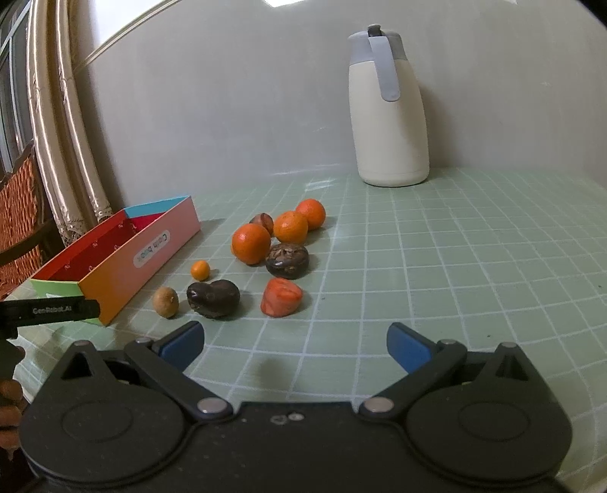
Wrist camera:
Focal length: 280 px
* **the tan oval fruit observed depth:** 234 millimeters
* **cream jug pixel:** (388, 114)
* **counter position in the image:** (436, 266)
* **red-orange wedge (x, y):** (281, 297)
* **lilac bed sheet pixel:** not visible
